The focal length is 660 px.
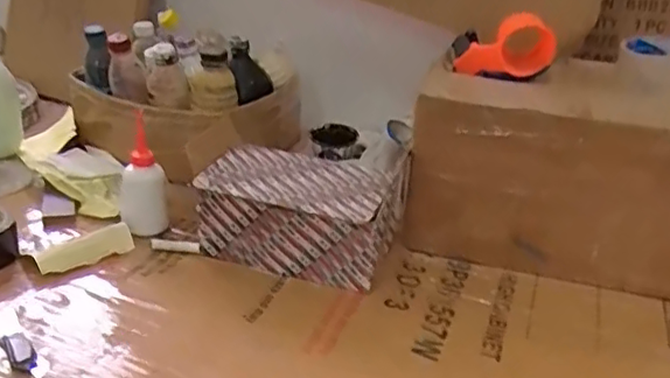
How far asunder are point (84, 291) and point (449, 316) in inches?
16.11

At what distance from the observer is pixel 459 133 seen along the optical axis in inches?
30.66

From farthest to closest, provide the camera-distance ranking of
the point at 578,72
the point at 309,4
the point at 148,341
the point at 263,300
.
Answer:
the point at 309,4
the point at 578,72
the point at 263,300
the point at 148,341

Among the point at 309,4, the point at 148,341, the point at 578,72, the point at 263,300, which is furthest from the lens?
the point at 309,4

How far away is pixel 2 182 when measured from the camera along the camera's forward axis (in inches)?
33.62

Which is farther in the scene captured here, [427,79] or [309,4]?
[309,4]

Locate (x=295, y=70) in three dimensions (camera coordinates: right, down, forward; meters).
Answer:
(-0.060, -0.183, 1.025)

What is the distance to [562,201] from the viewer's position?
2.569 feet

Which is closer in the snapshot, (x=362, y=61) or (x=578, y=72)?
(x=578, y=72)

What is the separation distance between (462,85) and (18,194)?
1.918 ft

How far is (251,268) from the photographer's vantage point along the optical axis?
803mm

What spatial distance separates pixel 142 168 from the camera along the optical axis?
789mm

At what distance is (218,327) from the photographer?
71.7cm

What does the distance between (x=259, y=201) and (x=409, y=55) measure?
514 millimetres

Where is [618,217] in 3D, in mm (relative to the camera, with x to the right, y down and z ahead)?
(328, 33, 773)

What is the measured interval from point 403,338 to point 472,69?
0.39 m

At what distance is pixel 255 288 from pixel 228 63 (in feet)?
0.99

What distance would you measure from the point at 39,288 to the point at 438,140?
0.48 meters

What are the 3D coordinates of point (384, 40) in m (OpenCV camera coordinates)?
(0.083, -0.250, 1.118)

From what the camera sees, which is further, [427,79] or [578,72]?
[578,72]

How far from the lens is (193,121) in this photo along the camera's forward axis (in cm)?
86.8

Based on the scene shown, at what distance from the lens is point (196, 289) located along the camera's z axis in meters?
0.77

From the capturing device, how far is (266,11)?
989 mm
